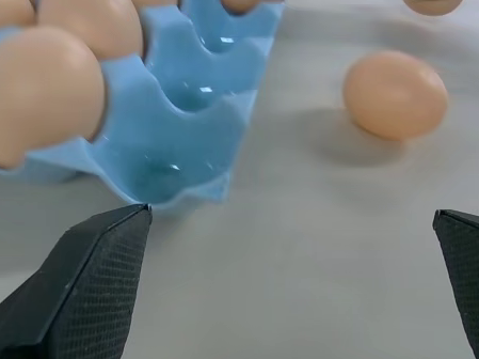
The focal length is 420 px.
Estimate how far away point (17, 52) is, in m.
0.120
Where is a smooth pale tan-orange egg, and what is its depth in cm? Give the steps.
Position in the image: (34, 90)
Edge pixels: (9, 37), (49, 145)
Size in pixels = √((49 - 9)² + (145 - 37)²) = 115 px
Physical size ≈ 3.4 cm
Depth = focal length · physical size / size in pixels = 420 · 3.4 / 115 = 12.4 cm
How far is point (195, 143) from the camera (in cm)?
15.2
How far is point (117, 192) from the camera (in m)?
0.122
